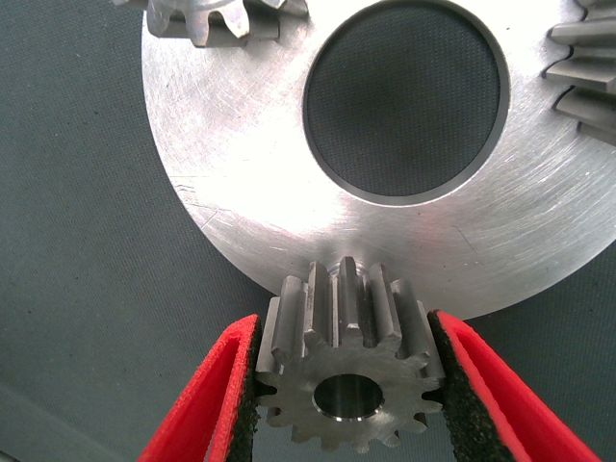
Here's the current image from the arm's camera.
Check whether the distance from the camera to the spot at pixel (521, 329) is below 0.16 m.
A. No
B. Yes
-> B
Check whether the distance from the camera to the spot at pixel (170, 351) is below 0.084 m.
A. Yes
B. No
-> B
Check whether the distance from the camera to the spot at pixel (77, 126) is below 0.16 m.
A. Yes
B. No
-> A
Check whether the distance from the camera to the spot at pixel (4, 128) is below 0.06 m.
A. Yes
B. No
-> B
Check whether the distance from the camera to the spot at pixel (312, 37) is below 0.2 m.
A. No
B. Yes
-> B
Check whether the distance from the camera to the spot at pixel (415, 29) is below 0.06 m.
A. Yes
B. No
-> B
